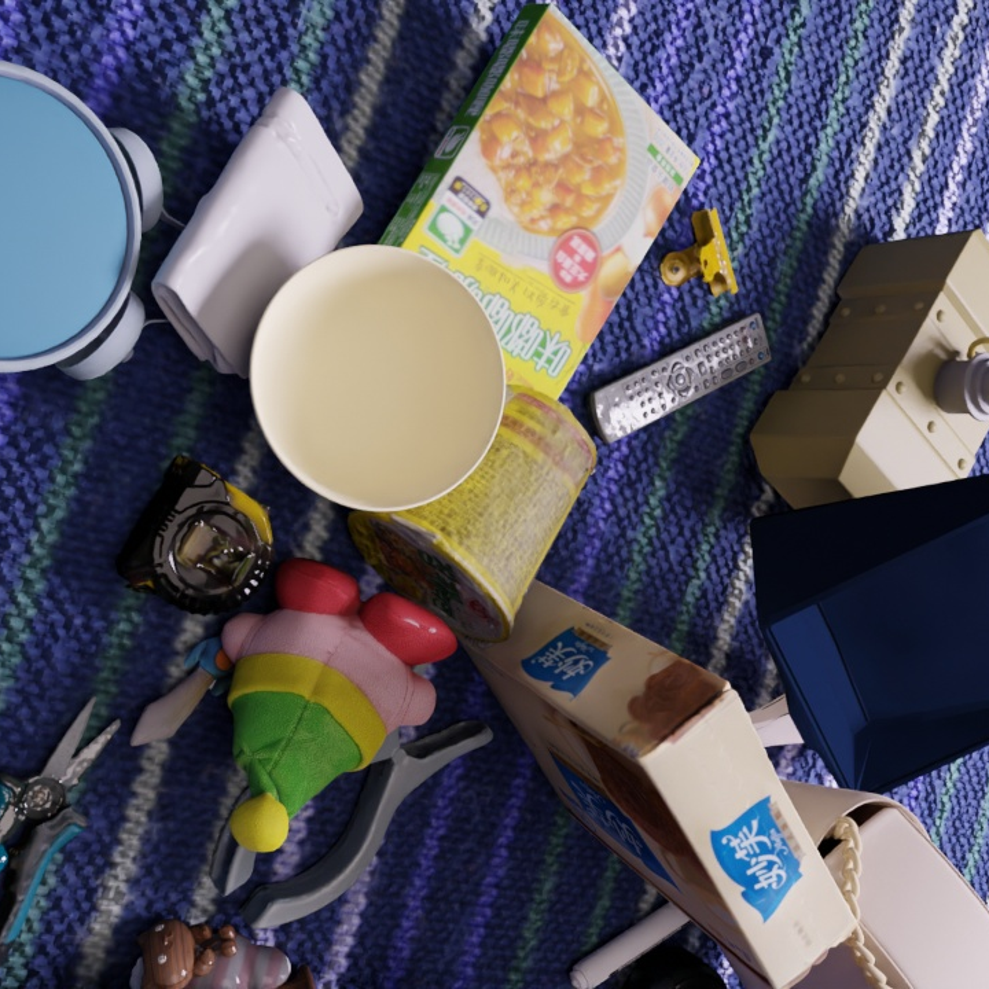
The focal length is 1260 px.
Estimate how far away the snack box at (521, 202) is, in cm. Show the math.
Edges: (665, 124), (507, 379)
Real size ~ 15.6 cm
Size in pixels = sqrt((665 - 507)**2 + (379 - 124)**2) = 300 px
Distance from the camera = focal length * real size / size in pixels = 1260 * 15.6 / 300 = 65.5 cm
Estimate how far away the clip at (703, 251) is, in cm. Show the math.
Edges: (714, 208), (714, 296)
Real size ~ 5.1 cm
Size in pixels = 296 - 208 = 88 px
Distance from the camera = focal length * real size / size in pixels = 1260 * 5.1 / 88 = 73.0 cm
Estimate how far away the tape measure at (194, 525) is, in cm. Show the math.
Edges: (207, 465), (134, 589)
Real size ~ 6.8 cm
Size in pixels = sqrt((207 - 134)**2 + (589 - 465)**2) = 144 px
Distance from the camera = focal length * real size / size in pixels = 1260 * 6.8 / 144 = 59.5 cm
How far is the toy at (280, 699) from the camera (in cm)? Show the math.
Edges: (231, 835), (449, 627)
Real size ~ 14.1 cm
Size in pixels = sqrt((449 - 231)**2 + (835 - 627)**2) = 301 px
Distance from the camera = focal length * real size / size in pixels = 1260 * 14.1 / 301 = 59.0 cm
